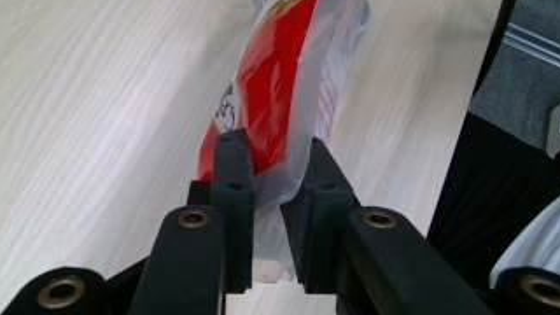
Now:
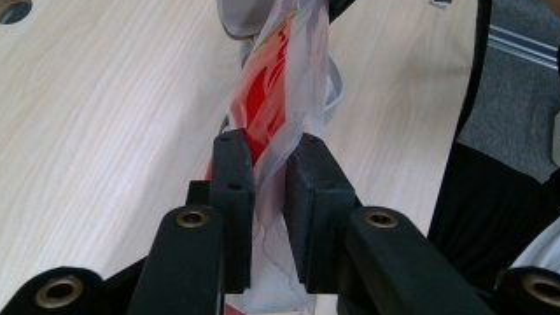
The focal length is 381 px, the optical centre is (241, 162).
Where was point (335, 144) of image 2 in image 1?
[348, 93]
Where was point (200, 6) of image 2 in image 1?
out of view
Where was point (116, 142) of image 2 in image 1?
[116, 75]
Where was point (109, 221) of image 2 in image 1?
[104, 156]
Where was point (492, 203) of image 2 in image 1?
[502, 172]
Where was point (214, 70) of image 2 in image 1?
[225, 9]
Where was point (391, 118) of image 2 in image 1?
[408, 70]
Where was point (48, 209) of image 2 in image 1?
[37, 139]
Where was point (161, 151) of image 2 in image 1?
[165, 87]
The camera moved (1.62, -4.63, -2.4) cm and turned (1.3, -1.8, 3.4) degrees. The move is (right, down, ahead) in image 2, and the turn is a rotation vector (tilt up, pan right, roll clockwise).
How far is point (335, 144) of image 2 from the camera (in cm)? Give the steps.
In image 1: (348, 93)
Lens distortion: small
With the camera's turn undone = (348, 93) rotated by (-1.3, 1.8, -3.4) degrees = (356, 95)
Shift in y = 95 - 144 = -49 px
Pixels from centre = 95 - 162 = -67 px
Depth = (focal length * move down - pixels from centre * move ahead) / shift = (381 * (-4.63) - (-67) * (-2.4)) / (-49) = (-1764.03 - 160.8) / (-49) = -1924.83 / (-49) = 39.3 cm
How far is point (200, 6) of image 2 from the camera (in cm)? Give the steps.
In image 1: out of view, so can't triangulate
Depth by eye: about 44.6 cm
